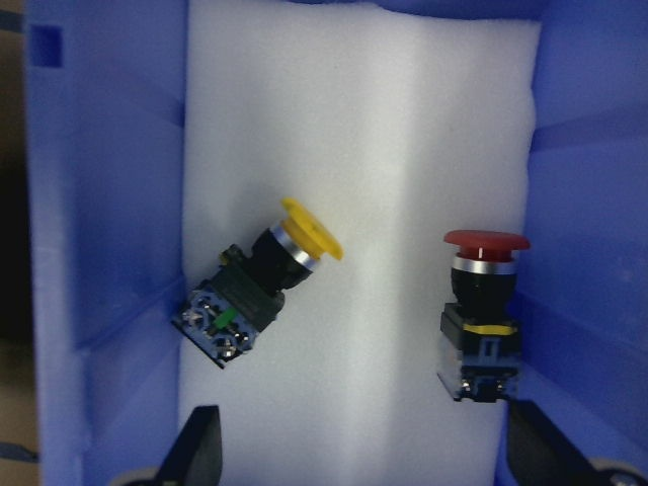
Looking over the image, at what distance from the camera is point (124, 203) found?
15.8 cm

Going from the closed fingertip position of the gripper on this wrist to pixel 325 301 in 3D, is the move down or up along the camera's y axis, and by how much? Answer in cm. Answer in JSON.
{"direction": "up", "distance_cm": 2.7}

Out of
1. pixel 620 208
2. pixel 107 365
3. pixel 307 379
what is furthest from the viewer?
pixel 307 379

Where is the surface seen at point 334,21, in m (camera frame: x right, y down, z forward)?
(0.004, -0.107, 0.228)

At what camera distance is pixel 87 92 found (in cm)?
13.0

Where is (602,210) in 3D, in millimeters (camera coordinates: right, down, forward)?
(110, -13, 187)

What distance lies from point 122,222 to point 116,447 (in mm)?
76

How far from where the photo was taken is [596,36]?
0.629 ft

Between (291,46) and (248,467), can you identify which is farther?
(248,467)

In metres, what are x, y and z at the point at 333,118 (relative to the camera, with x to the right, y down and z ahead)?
(0.004, -0.062, 0.234)

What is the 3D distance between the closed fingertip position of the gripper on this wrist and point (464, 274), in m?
0.09

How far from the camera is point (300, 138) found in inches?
9.20

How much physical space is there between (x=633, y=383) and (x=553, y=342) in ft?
0.16

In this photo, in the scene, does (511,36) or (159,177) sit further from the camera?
(511,36)

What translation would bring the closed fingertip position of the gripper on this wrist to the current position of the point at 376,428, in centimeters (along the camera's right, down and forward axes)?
(1.5, 4.2, 9.3)

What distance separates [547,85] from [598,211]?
0.239 ft

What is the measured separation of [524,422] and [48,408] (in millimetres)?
133

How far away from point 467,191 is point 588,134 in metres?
0.06

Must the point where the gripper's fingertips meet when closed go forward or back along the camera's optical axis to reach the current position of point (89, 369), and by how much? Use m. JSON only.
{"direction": "back", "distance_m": 0.027}

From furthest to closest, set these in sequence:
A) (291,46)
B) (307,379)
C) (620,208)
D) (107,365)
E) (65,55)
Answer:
(307,379) > (291,46) > (620,208) > (107,365) > (65,55)

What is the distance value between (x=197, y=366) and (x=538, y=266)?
177 millimetres

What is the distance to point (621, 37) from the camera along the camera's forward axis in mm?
178

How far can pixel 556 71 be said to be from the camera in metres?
0.22

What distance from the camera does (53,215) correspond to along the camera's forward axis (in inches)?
4.84

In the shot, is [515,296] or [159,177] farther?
[515,296]

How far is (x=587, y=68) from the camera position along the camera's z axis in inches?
7.79

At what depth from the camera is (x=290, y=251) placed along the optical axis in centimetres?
20.6
